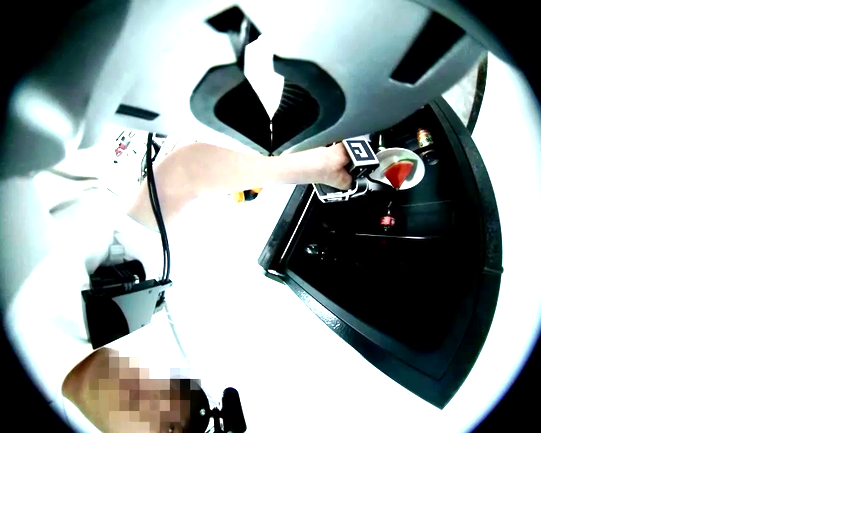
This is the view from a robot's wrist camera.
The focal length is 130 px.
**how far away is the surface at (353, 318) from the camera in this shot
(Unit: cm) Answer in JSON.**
{"answer_cm": 10.8}

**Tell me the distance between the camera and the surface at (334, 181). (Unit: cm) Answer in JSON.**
{"answer_cm": 21.4}

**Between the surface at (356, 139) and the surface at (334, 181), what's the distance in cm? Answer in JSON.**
{"answer_cm": 8.2}

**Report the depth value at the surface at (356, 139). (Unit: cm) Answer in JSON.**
{"answer_cm": 17.2}

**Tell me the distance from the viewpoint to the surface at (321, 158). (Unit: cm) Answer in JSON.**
{"answer_cm": 19.1}

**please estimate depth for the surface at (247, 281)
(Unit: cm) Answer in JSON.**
{"answer_cm": 95.5}

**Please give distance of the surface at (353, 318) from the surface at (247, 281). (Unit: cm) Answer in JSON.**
{"answer_cm": 97.8}

